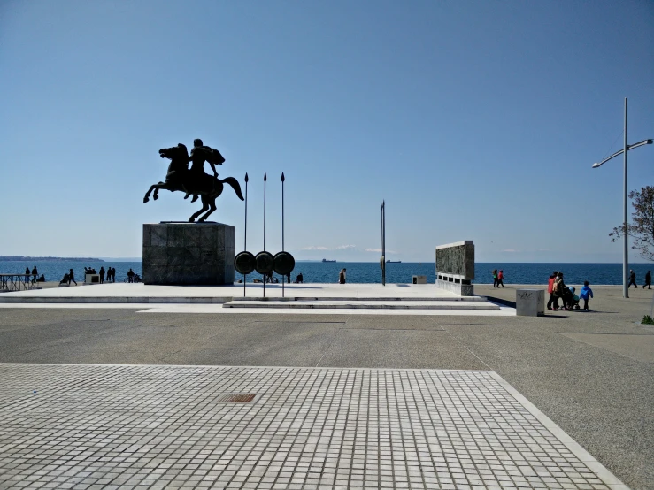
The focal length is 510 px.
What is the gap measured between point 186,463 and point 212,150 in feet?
89.0

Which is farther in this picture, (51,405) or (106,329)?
(106,329)

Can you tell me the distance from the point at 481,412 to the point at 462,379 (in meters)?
1.74

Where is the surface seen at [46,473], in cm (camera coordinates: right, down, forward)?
(-246, 201, 450)

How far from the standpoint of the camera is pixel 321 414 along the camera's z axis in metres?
6.18

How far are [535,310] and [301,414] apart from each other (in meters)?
13.8

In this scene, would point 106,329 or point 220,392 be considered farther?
point 106,329

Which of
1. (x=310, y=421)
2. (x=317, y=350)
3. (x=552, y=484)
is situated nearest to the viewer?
(x=552, y=484)

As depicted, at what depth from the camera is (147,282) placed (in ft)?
97.3

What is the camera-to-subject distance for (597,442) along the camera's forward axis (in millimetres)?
5340

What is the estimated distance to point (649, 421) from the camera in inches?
238

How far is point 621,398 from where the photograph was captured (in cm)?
703

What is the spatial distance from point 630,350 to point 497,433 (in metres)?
7.01

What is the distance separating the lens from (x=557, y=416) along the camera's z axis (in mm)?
6234

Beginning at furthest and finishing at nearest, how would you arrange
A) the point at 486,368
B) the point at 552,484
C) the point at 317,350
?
the point at 317,350 > the point at 486,368 > the point at 552,484

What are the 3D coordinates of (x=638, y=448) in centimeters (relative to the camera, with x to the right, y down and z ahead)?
(313, 205, 516)

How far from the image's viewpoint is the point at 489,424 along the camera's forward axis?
5.80 metres

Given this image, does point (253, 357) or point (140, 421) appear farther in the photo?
point (253, 357)

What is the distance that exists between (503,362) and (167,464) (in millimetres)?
6874

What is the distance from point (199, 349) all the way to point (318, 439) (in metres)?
6.17

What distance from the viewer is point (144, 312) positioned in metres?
18.5

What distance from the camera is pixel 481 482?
432cm

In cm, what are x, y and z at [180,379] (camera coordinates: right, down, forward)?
(-231, 212, 805)
